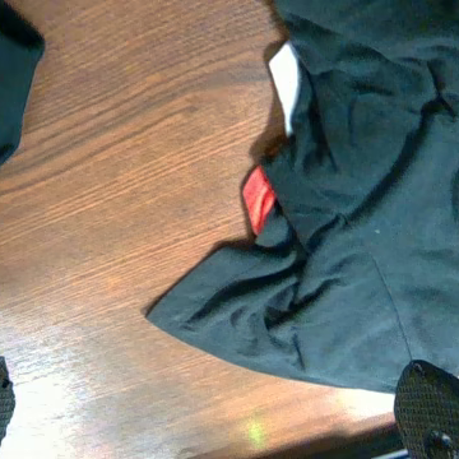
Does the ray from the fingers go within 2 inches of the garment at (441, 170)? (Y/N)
N
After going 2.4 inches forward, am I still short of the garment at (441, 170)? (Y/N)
Y
